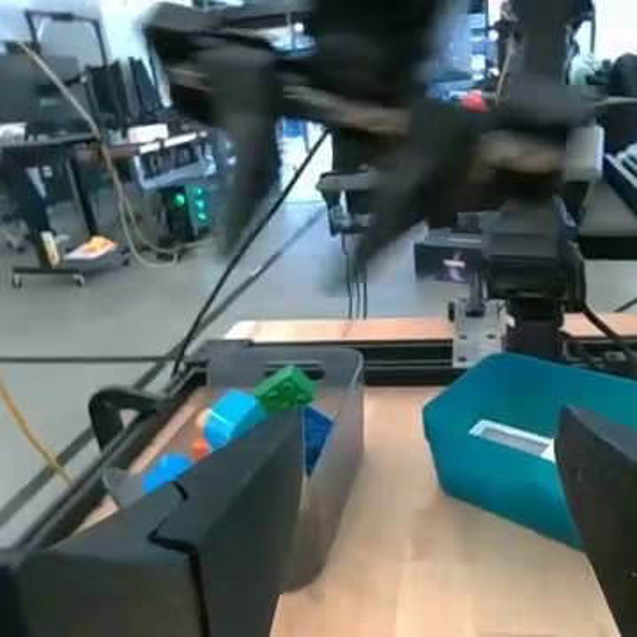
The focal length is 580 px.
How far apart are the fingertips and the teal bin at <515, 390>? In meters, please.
0.402 meters

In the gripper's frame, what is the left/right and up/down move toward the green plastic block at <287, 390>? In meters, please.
0.081 meters to the left; 0.157 meters down

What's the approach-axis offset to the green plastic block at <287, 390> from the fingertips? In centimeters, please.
32.9 centimeters

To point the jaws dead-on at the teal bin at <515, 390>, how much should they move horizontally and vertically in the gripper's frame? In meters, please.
0.112 meters to the right; 0.166 meters down

